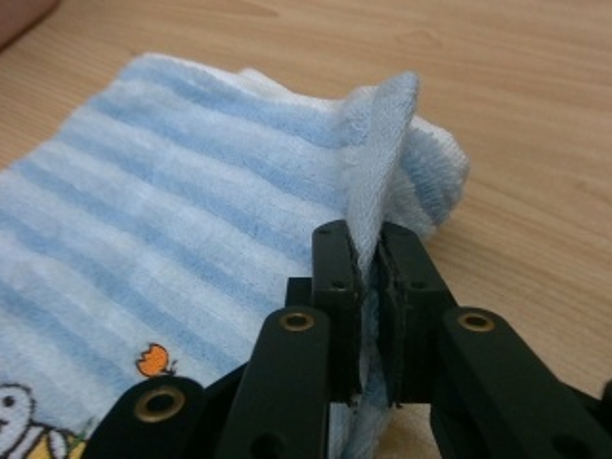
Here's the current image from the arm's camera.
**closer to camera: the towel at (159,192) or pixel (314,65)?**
towel at (159,192)

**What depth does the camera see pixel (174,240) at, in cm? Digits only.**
11.1

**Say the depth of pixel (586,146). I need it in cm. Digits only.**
14.3

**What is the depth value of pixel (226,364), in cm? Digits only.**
9.1

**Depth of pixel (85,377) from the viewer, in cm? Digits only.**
9.2

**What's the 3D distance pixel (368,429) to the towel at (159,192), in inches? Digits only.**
3.4

